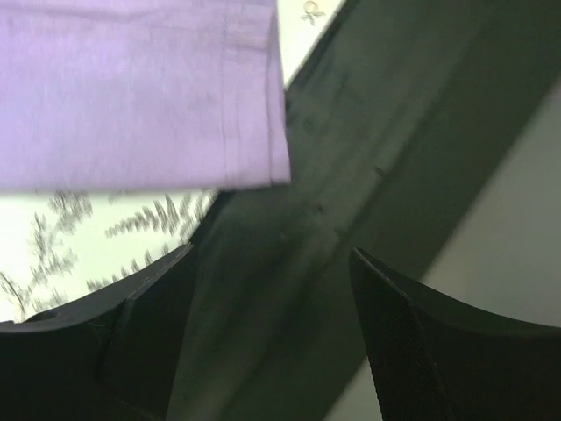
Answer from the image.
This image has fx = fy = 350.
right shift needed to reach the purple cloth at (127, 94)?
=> no
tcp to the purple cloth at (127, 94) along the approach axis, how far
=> 2.3 inches or so.
